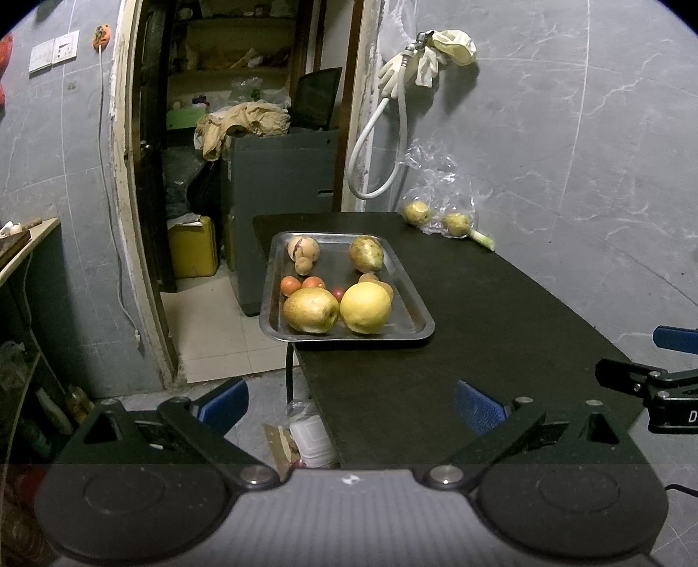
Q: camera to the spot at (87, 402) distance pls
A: About 81.9 centimeters from the camera.
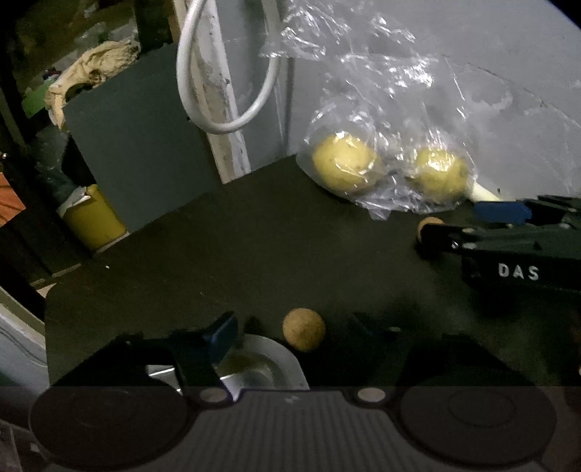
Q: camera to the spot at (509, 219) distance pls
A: About 16.2 centimeters from the camera.
